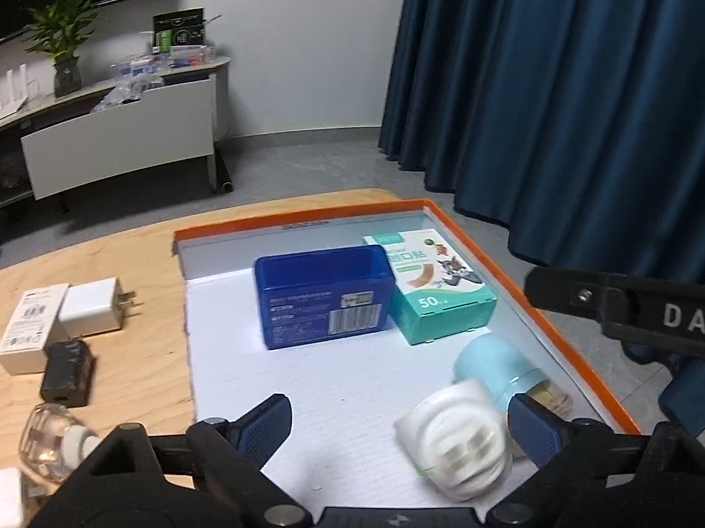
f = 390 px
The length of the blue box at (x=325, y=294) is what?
9 centimeters.
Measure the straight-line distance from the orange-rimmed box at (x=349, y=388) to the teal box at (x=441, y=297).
9 centimeters.
